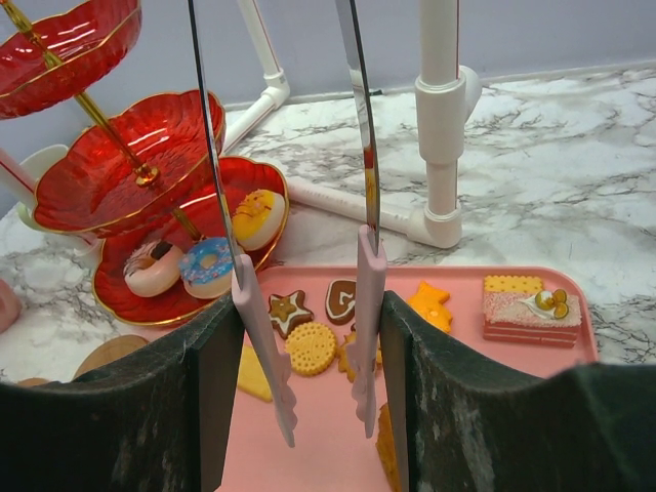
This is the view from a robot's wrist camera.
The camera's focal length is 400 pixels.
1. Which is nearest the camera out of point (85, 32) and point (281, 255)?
point (85, 32)
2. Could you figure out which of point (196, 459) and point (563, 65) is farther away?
point (563, 65)
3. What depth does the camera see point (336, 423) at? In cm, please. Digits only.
31.3
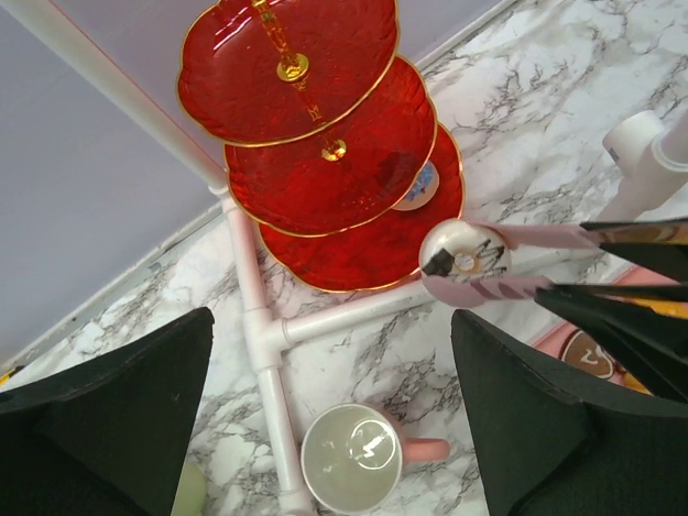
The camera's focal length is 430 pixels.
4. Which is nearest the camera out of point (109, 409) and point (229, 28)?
point (109, 409)
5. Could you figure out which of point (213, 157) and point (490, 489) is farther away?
point (213, 157)
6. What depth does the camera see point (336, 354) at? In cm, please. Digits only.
46.8
